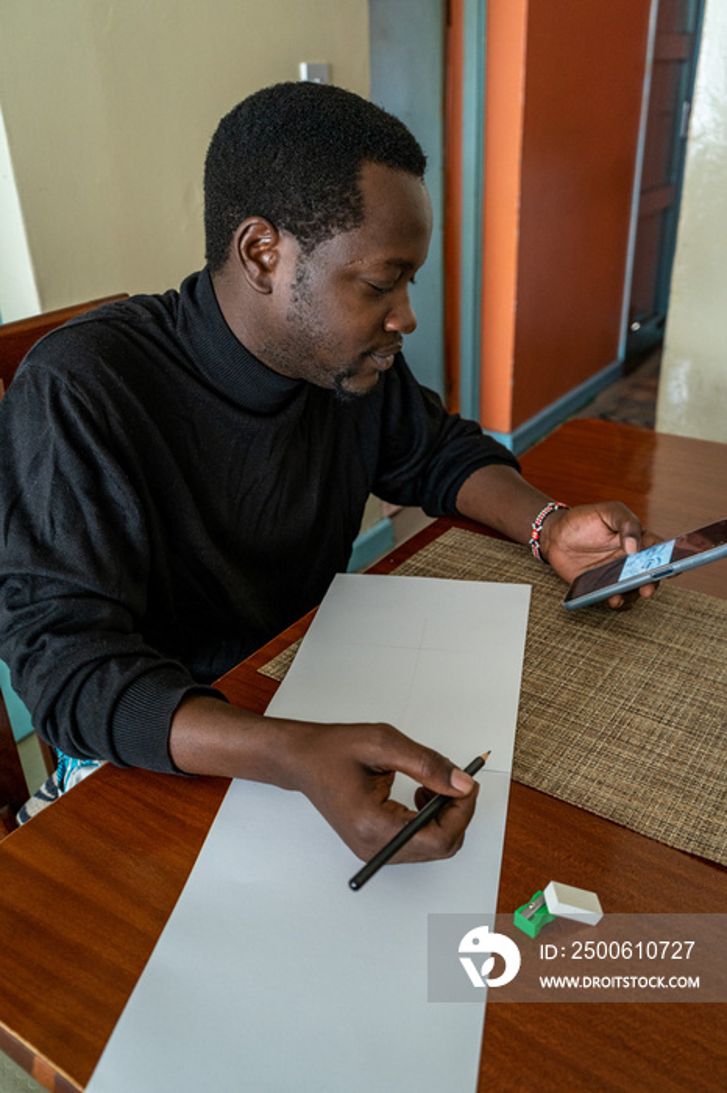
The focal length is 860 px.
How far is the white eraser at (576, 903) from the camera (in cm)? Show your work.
Edge pixels: (543, 896), (603, 912)
Real size: about 4.1 cm
Size in pixels = sqrt((603 - 543)^2 + (912 - 896)^2) = 62 px
Depth = focal length * real size / size in pixels = 860 * 4.1 / 62 = 56.9 cm
